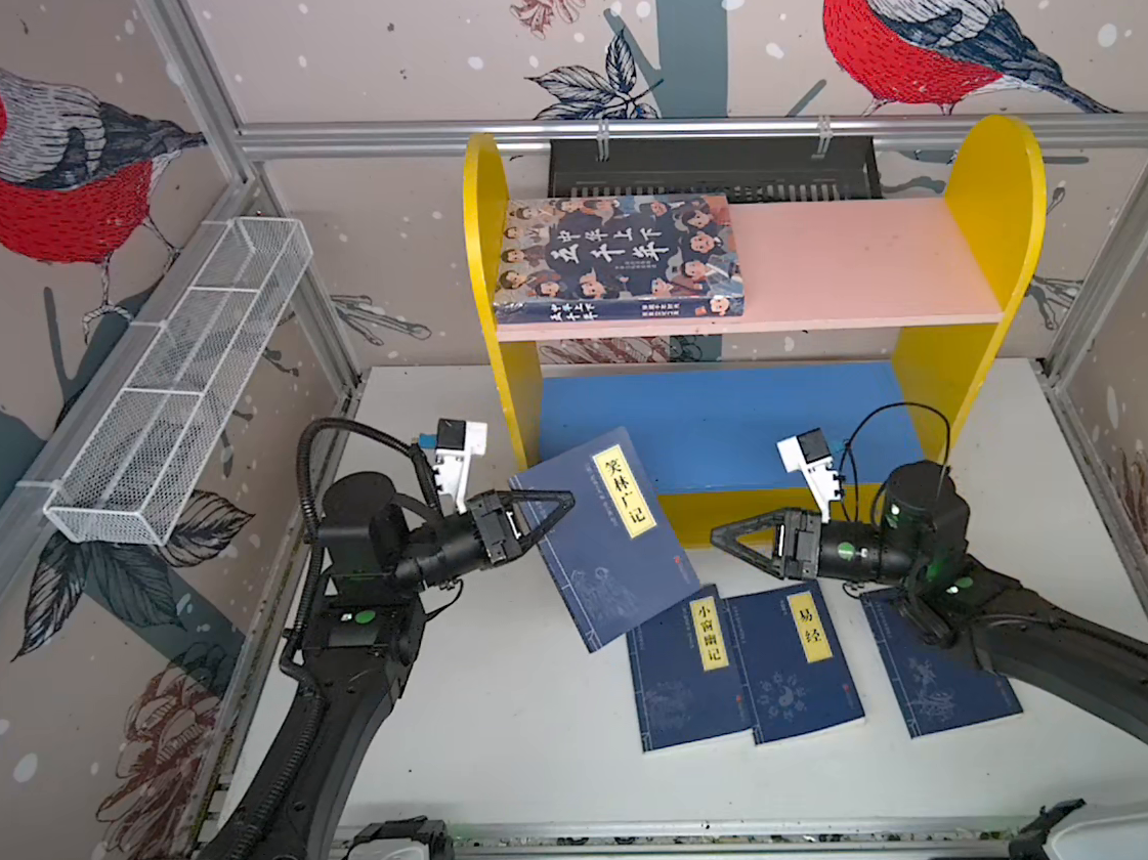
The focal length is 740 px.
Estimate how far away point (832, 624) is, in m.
0.926
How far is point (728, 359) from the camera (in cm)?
125.2
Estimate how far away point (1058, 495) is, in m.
1.079
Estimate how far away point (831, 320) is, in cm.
71.5
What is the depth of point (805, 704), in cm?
86.3
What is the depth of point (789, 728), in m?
0.849
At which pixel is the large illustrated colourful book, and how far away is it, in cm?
(585, 258), 72.9 cm
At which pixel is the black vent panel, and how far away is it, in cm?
(818, 173), 95.3 cm
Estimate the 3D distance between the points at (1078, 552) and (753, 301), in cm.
62.1
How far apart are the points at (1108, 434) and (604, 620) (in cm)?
86.6
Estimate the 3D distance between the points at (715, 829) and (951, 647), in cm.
36.0
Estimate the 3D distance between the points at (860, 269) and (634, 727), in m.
0.570
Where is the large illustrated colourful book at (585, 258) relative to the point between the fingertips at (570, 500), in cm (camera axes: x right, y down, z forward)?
1.5, -23.7, -0.8
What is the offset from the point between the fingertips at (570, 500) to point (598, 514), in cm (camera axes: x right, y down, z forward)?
2.7, 1.5, 0.8
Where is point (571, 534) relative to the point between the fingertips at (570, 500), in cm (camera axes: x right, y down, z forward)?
0.2, 3.3, -0.9
